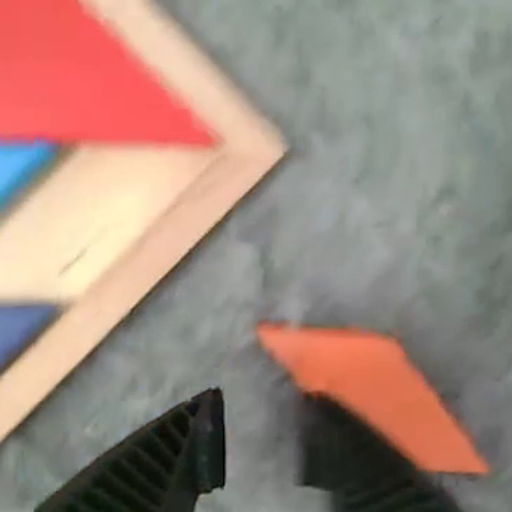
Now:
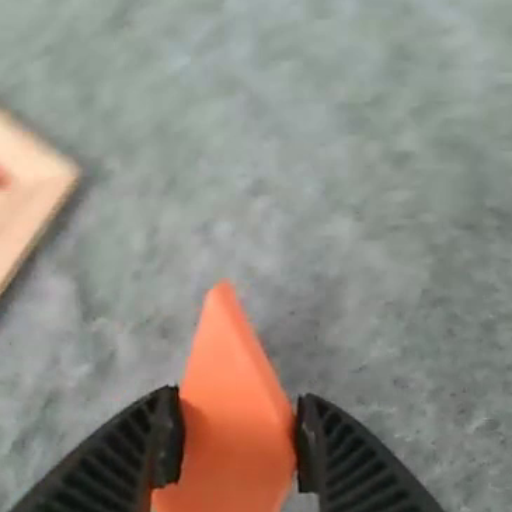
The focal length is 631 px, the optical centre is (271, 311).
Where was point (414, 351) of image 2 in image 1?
out of view
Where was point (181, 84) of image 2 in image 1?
[397, 73]
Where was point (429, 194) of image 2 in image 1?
out of view
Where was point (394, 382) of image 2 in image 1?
out of view
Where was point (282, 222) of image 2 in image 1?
[459, 229]
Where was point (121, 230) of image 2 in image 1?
[306, 209]
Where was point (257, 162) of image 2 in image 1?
[450, 164]
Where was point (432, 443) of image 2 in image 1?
out of view
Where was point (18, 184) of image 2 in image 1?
[228, 150]
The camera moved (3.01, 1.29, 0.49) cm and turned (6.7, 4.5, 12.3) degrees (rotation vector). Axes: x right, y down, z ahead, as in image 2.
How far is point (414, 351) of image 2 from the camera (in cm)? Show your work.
In image 1: out of view, so can't triangulate
Estimated depth ≈ 17.9 cm
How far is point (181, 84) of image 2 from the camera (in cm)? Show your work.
In image 1: (397, 73)
Lens distortion: small
Corrected for the turn = (397, 73) rotated by (-6.7, -4.5, -12.3) degrees = (300, 140)
Shift in x = 300 − 181 = 119 px
Pixels from centre = 300 − 271 = 29 px
Depth = (focal length × move right − pixels from centre × move ahead) ÷ shift = (631 × 3.01 − 29 × 0.49) ÷ 119 = (1899.31 − 14.21) ÷ 119 = 1885.1 ÷ 119 = 15.8 cm
